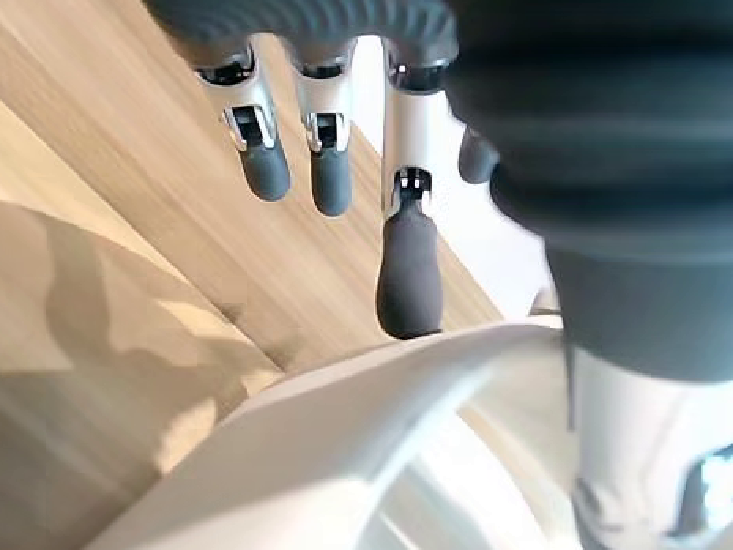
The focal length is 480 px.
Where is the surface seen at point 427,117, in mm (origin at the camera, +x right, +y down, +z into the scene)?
(13, -33, 97)

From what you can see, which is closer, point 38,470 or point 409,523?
point 38,470

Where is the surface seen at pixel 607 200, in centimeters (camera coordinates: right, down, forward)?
(2.5, -0.8, 4.9)

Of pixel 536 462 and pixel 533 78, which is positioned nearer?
pixel 533 78

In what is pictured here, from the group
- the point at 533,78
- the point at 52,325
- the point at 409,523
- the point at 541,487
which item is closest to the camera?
the point at 533,78

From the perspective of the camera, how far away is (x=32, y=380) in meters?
0.064

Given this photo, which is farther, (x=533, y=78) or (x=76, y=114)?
(x=76, y=114)

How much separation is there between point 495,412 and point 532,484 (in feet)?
0.342

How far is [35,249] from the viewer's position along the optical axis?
7.7 centimetres

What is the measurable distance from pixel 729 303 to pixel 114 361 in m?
0.085

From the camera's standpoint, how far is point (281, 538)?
6.7cm

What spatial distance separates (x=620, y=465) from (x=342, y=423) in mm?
40

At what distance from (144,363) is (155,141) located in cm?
4.9

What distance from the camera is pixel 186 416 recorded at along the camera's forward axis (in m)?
0.085

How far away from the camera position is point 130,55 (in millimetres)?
97

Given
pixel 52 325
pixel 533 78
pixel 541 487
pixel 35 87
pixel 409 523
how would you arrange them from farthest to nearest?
pixel 541 487 > pixel 409 523 > pixel 35 87 > pixel 52 325 > pixel 533 78

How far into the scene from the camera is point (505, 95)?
48 millimetres

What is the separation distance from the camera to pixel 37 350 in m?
0.067

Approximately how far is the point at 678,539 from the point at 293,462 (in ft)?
0.189

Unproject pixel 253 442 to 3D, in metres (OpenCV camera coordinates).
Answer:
(-0.020, 0.030, 0.085)

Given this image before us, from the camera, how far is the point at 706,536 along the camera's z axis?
0.227ft

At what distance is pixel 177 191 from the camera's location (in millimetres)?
105

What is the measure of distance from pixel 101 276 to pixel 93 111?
36 millimetres
